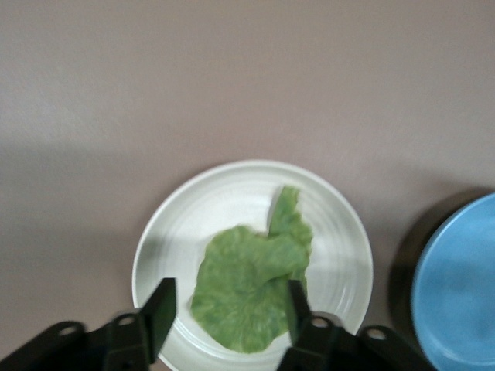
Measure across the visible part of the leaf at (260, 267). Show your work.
Actual size ~ 8.9 cm
Opposite edges: (205, 254), (306, 279)
Apparent size = sqrt((306 - 205)**2 + (279 - 254)**2) = 104 px
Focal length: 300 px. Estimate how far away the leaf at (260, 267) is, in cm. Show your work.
Distance = focal length * actual size / apparent size = 300 * 8.9 / 104 = 25.7 cm
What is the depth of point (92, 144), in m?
0.24
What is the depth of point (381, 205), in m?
0.28
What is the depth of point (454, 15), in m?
0.27
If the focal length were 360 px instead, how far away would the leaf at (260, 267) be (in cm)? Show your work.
Distance = focal length * actual size / apparent size = 360 * 8.9 / 104 = 30.8 cm
